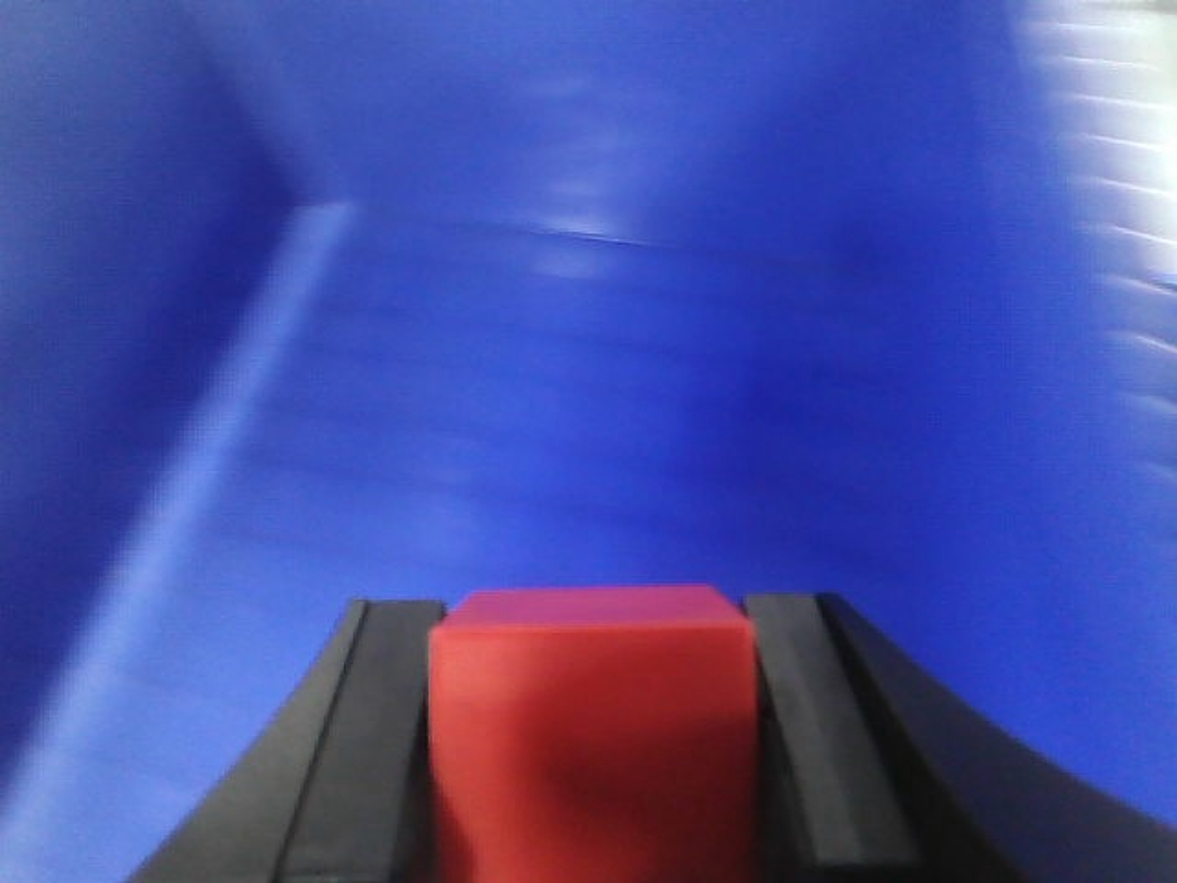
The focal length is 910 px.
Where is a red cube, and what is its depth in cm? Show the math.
Position in the image: (594, 709)
Edge pixels: (431, 734), (754, 734)
Apparent span = 754 - 431 = 323 px
Physical span ≈ 3.4 cm
Depth = focal length · physical span / apparent span = 910 · 3.4 / 323 = 9.6 cm
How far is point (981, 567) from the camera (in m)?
0.320
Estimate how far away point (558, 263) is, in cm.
45.2
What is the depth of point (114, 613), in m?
0.346
